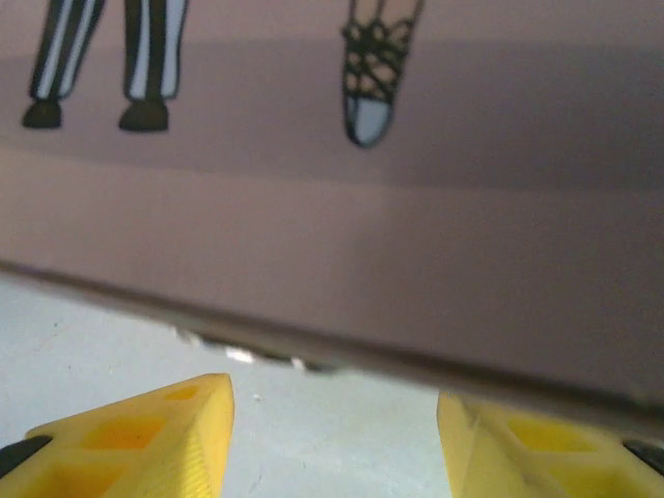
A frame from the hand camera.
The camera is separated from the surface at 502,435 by 6.4 cm.
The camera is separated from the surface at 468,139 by 3.0 cm.
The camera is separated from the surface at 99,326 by 15.3 cm.
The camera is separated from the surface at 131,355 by 14.7 cm.
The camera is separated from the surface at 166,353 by 14.2 cm.
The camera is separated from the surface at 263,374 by 13.0 cm.
